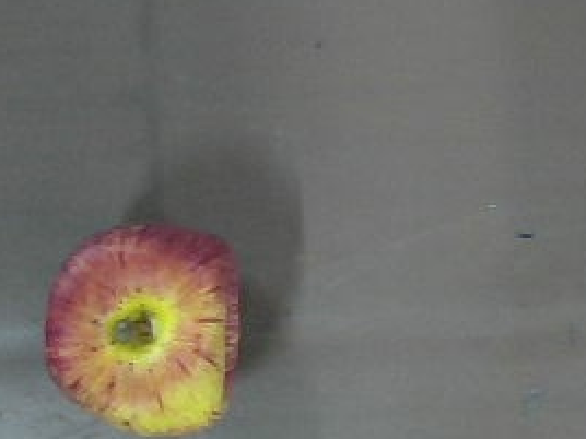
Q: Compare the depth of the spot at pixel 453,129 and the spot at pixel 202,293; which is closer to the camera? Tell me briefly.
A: the spot at pixel 202,293
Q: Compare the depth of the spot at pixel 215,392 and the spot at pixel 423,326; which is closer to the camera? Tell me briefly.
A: the spot at pixel 215,392
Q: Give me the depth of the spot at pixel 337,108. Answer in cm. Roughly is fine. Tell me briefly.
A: Roughly 37 cm from the viewpoint.
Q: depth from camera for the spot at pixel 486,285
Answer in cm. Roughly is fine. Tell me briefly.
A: It's 37 cm away.
